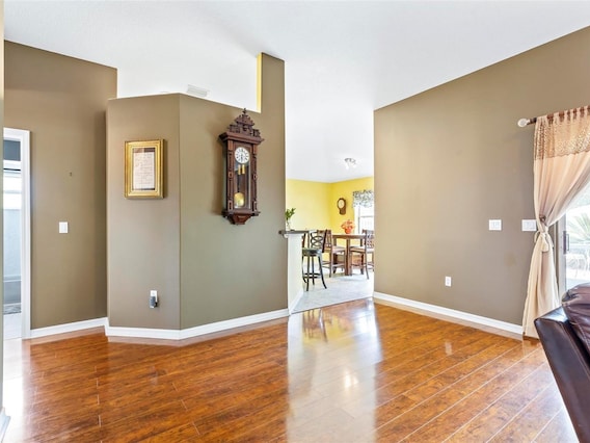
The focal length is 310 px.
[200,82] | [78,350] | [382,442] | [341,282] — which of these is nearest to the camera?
[382,442]

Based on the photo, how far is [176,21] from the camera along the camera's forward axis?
2690 mm

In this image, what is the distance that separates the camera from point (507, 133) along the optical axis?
3218 millimetres

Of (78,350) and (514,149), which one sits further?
(514,149)

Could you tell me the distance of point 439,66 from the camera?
3397 mm

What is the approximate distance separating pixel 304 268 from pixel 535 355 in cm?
516

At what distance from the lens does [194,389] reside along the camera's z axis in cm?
199

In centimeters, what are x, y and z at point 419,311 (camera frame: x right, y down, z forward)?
(153, 111, 384)

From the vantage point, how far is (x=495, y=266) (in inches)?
131

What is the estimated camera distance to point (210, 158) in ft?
10.0

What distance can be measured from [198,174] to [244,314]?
1.52 m

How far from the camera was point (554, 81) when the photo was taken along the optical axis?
2909mm

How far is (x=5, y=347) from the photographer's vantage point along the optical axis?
2.62 m

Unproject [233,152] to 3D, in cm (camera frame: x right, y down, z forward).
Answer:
(-62, -68, 304)

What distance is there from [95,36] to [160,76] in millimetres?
825

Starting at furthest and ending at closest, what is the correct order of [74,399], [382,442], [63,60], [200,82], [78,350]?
[200,82] → [63,60] → [78,350] → [74,399] → [382,442]

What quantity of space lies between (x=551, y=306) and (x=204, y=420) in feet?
9.87

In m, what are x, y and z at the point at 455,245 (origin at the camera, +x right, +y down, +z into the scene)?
(1.88, 0.29, 3.66)

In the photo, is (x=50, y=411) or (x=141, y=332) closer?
(x=50, y=411)

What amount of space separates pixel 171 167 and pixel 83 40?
4.82 feet

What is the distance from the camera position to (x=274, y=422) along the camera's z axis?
1.67 meters

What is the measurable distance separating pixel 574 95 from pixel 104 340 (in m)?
4.78
